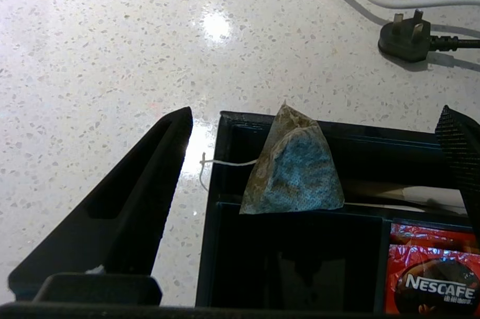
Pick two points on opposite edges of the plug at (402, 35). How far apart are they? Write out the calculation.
Physical span ≈ 3.8 cm
Edge pixels: (380, 35), (430, 35)
Span in pixels = 430 − 380 = 50 px
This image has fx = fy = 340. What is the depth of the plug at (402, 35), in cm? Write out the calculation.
Depth = focal length × physical span / span in pixels = 340 × 3.8 / 50 = 25.8 cm
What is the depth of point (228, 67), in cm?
27.0
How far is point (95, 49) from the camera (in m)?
0.262
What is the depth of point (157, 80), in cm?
26.0
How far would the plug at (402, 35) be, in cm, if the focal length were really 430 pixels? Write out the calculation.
Depth = focal length × physical span / span in pixels = 430 × 3.8 / 50 = 32.7 cm
